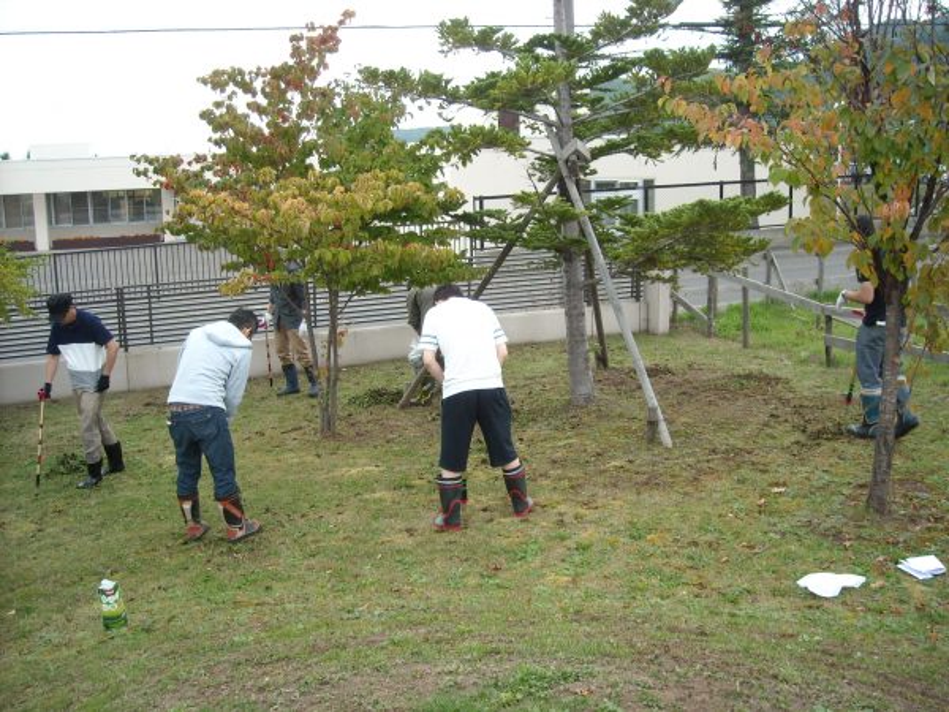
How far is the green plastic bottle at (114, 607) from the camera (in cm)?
642.2
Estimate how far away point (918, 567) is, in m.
6.64
